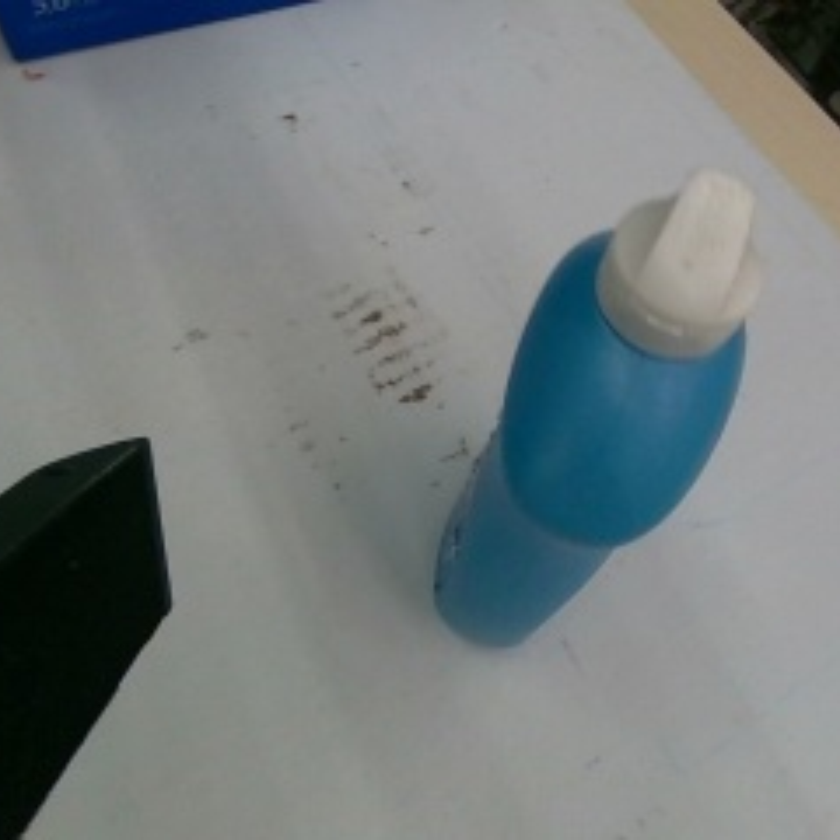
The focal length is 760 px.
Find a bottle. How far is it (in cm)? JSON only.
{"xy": [628, 365], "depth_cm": 16.0}
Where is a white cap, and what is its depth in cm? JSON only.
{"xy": [680, 271], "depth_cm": 14.8}
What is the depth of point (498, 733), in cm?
28.6
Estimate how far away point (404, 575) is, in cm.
30.8
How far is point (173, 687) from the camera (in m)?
0.277
